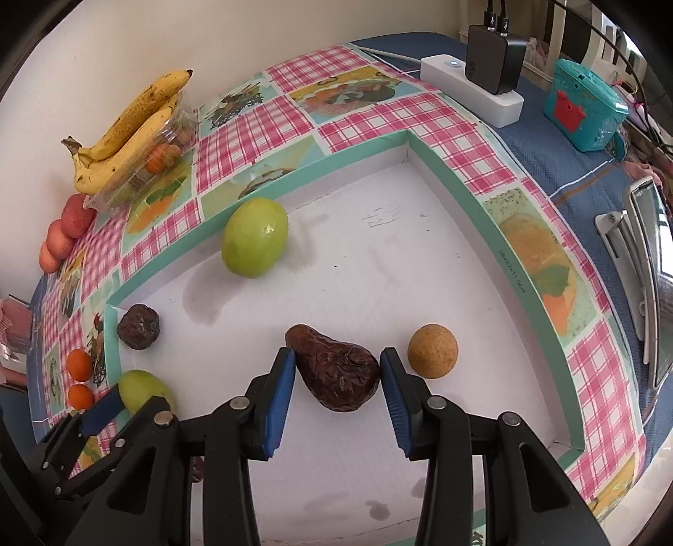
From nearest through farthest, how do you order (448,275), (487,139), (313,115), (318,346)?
(318,346), (448,275), (487,139), (313,115)

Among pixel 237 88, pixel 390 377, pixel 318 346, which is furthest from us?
pixel 237 88

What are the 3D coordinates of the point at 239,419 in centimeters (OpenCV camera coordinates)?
(-2.9, 4.0, 6.7)

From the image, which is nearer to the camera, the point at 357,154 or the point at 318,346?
the point at 318,346

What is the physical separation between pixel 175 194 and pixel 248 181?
97 mm

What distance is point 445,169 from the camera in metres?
0.136

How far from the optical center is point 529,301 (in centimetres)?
10.8

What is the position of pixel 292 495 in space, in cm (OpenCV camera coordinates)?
(-2.7, 12.9, 12.1)

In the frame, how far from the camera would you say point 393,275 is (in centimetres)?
15.0

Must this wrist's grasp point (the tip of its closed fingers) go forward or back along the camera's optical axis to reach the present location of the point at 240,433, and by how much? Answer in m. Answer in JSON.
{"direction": "back", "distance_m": 0.065}

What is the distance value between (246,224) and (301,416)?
11.6 centimetres

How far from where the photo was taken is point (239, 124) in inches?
9.57

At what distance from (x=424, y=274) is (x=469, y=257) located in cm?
3.2

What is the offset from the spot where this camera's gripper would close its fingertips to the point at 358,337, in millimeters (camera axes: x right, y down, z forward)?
(12, -9, 15)

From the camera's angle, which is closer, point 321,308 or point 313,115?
point 321,308

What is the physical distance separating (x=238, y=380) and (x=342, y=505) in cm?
10.4

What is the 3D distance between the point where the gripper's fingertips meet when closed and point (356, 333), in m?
0.022

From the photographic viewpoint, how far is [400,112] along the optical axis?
18.5 cm

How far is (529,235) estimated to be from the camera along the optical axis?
0.140 m

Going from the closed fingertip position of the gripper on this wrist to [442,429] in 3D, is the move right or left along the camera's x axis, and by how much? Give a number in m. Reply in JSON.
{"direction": "right", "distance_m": 0.030}

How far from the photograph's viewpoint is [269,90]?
0.261m

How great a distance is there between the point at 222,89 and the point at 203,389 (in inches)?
16.83

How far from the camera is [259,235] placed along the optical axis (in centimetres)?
14.0

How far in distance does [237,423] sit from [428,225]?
0.150 meters

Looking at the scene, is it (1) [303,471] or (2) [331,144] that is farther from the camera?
(2) [331,144]

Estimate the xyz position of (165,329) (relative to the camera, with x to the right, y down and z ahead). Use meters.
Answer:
(-0.137, 0.033, 0.175)

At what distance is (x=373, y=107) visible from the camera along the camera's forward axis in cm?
19.3
